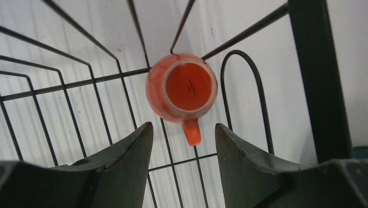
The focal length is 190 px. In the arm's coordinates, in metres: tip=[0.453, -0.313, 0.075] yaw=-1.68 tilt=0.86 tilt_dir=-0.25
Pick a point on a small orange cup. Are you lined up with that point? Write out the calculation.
Small orange cup: pixel (182, 88)
Where the gripper would land if lowered straight down: (182, 126)
Offset right in the image ≈ -0.003 m
Offset up in the image ≈ 0.029 m
Image right, in the arm's axes = (cos(yaw), sin(yaw)) = (cos(-1.68), sin(-1.68)) = (-0.109, -0.994)
Image up, in the arm's axes = (-sin(yaw), cos(yaw)) = (0.994, -0.109)
Move = offset right × image right + offset up × image up = -0.003 × (-0.109, -0.994) + 0.029 × (0.994, -0.109) = (0.029, 0.000) m
New position = tip + move = (0.453, -0.313) + (0.029, 0.000) = (0.482, -0.313) m
Distance to move = √(0.029² + 0.000²) = 0.029 m
Lined up (within 0.02 m)? 0.029 ≥ 0.02, so no
